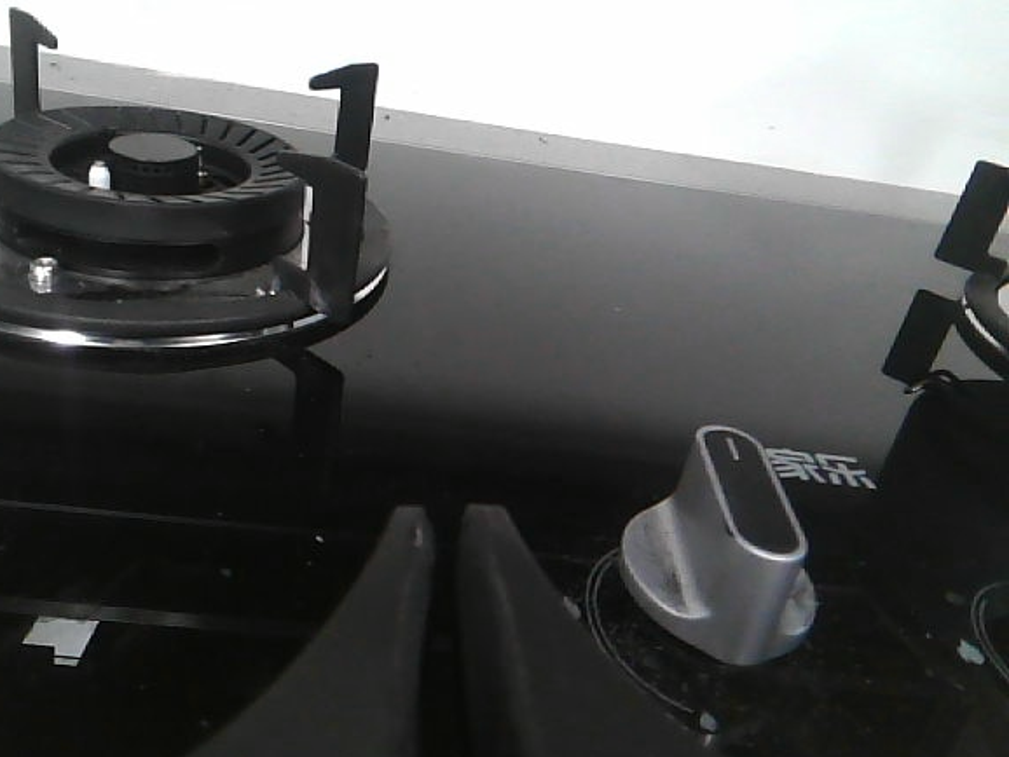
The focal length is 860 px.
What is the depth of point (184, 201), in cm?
27.8
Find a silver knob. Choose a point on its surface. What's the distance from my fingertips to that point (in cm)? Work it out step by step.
Where the fingertips would meet: at (448, 569), depth: about 11.6 cm
Silver knob: at (727, 545), depth: about 16.7 cm
Ahead = object depth - fingertip depth = 16.7 - 11.6 = 5.1 cm
Right of the fingertips: about 5.4 cm
Down from the fingertips: about 1.0 cm
Straight-line distance = sqrt(ahead^2 + right^2 + down^2) = sqrt(5.1^2 + 5.4^2 + 1.0^2) = 7.5 cm
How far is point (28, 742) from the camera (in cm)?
14.8
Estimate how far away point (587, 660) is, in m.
0.08
